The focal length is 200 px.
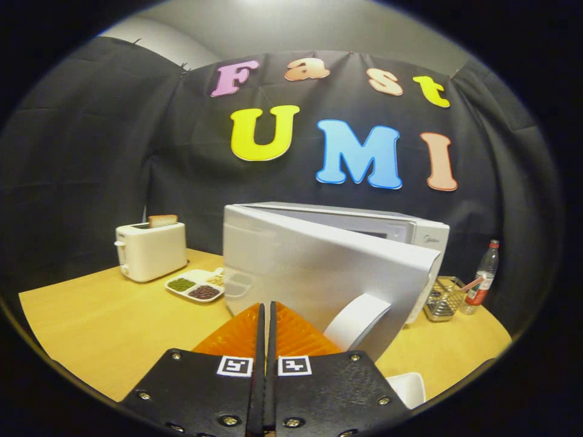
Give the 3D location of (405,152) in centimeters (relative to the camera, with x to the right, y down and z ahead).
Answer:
(47.1, -31.1, 67.3)

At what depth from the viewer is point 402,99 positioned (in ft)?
2.178

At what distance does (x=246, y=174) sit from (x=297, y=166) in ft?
0.708

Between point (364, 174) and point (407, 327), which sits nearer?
point (407, 327)

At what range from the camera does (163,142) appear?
2.807 ft

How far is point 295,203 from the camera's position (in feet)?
2.485

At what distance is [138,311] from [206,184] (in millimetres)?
680

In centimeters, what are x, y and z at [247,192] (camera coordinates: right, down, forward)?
(-17.9, -12.6, 79.8)

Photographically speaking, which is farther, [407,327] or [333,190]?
[333,190]

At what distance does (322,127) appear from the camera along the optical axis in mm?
728

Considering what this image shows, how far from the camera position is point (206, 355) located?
6.1 centimetres

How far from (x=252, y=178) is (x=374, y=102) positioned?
2.247 feet

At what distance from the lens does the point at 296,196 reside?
0.757 m

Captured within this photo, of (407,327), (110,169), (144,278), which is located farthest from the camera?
(110,169)

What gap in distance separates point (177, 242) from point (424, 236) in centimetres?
64.1

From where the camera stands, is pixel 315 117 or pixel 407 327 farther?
pixel 315 117

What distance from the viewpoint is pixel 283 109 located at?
0.765 metres

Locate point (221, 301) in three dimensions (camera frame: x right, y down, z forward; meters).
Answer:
(-0.156, 0.218, 0.398)

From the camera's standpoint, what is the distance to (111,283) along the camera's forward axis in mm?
373

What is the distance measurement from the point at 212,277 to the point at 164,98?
48.31 inches

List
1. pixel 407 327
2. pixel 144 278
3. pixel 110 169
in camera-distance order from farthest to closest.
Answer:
pixel 110 169, pixel 144 278, pixel 407 327

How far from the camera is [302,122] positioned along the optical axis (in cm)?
74.8

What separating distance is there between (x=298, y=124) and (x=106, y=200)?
0.975 metres
